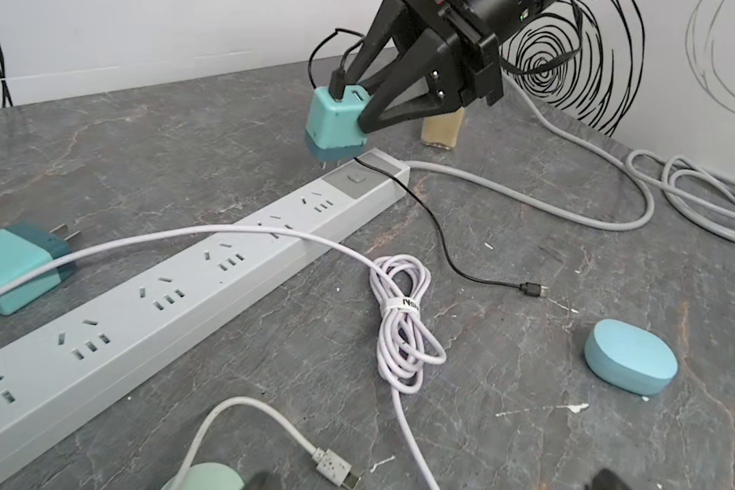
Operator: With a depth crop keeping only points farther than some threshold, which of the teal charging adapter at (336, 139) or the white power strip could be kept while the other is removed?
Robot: The teal charging adapter
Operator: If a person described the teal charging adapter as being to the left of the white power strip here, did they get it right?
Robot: No
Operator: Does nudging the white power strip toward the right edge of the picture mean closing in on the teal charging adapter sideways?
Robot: Yes
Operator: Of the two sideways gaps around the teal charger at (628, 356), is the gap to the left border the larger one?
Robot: Yes
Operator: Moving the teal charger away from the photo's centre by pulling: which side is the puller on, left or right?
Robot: Right
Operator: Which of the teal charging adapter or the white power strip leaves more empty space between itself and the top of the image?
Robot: The white power strip
